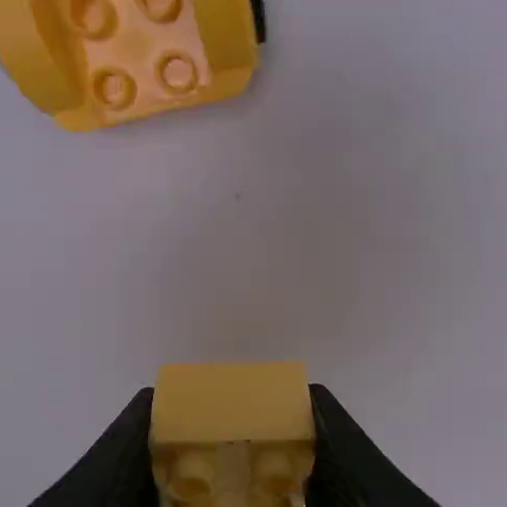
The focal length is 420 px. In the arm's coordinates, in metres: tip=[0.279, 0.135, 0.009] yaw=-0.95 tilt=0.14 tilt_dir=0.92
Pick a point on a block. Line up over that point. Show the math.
Block: at (98, 63)
Spot straight below the gripper: (237, 410)
Gap right in the image ~ -0.032 m
Gap up in the image ~ 0.076 m
Image right, in the arm's axes = (cos(yaw), sin(yaw)) = (cos(-0.95), sin(-0.95)) = (0.582, -0.813)
Image up, in the arm's axes = (-sin(yaw), cos(yaw)) = (0.813, 0.582)
Move = gap right * image right + gap up * image up = -0.032 * (0.582, -0.813) + 0.076 * (0.813, 0.582) = (0.043, 0.070) m
Target = tip + move = (0.279, 0.135) + (0.043, 0.070) = (0.322, 0.205) m
Distance to move = sqrt(0.043**2 + 0.070**2) = 0.082 m
Lined up already (within 0.02 m)? 0.082 >= 0.02, so no
